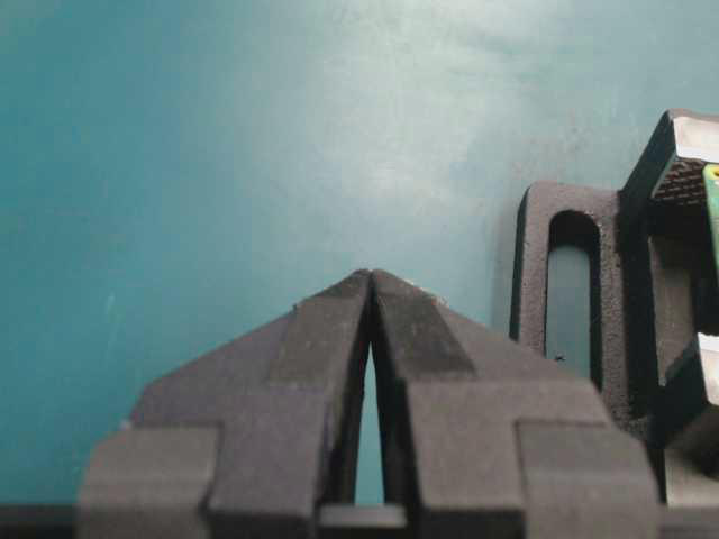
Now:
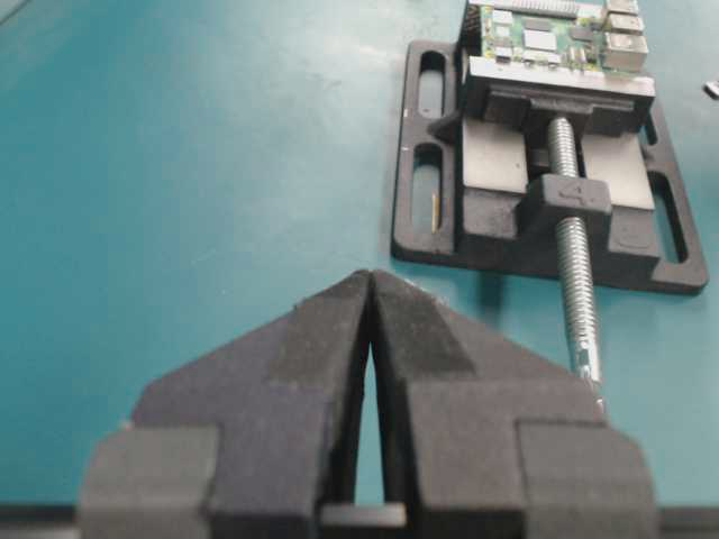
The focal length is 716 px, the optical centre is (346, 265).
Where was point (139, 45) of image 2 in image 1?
[20, 181]
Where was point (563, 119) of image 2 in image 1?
out of view
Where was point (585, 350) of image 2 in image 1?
out of view
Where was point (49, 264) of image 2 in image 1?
out of view
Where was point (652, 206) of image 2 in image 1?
out of view
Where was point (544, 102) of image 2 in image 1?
out of view
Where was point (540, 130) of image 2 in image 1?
out of view
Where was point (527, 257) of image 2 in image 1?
out of view
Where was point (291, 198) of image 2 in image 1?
out of view
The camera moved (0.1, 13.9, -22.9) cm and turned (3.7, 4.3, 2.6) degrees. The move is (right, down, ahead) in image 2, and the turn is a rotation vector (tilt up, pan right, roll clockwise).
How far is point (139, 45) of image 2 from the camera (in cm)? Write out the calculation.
In image 1: (20, 181)
Lens distortion: small
Corrected for the turn = (20, 181) rotated by (-3.7, -4.3, -2.6) degrees = (-48, 242)
Disparity in y = 242 - 45 = 197 px
Pixels from centre = 242 - 265 = -23 px
Depth = (focal length * move down - pixels from centre * move ahead) / disparity = (716 * 13.9 - (-23) * (-22.9)) / 197 = (9952.4 - 526.7) / 197 = 9425.7 / 197 = 47.8 cm
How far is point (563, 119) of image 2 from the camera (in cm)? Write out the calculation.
In image 1: out of view, so can't triangulate
Depth: about 38.7 cm
